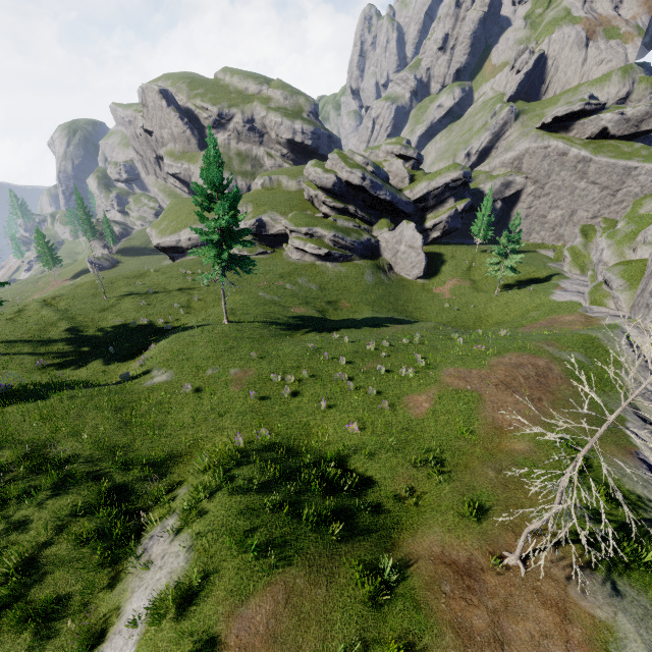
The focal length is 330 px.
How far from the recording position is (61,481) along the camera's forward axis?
1376cm

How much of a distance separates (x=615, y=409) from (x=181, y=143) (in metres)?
80.5

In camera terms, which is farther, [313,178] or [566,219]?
[566,219]

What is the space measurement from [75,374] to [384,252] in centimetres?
4477

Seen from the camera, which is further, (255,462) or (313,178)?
(313,178)

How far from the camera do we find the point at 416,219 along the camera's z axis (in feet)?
196

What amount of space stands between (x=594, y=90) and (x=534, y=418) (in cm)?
8021

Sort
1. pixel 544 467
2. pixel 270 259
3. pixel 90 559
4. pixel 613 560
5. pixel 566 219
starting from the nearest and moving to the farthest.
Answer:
pixel 613 560, pixel 90 559, pixel 544 467, pixel 270 259, pixel 566 219

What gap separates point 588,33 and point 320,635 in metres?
107

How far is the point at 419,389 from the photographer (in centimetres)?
1947

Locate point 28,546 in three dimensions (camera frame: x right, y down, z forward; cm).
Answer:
(-1044, 773, 1142)

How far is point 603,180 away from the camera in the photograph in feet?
171

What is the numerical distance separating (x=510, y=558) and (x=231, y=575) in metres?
8.34

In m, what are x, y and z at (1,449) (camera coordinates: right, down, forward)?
(-14.98, 5.71, 15.05)

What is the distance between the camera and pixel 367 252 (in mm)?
54562

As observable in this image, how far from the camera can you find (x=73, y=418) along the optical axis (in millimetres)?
17125

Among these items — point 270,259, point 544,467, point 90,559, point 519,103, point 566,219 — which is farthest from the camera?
point 519,103

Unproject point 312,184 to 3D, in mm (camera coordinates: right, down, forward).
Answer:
(-2335, -23953, 55344)

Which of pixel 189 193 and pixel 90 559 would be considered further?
pixel 189 193

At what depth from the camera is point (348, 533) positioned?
11312mm

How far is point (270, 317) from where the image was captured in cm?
3319

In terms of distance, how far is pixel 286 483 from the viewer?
13016 millimetres

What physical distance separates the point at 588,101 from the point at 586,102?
39cm
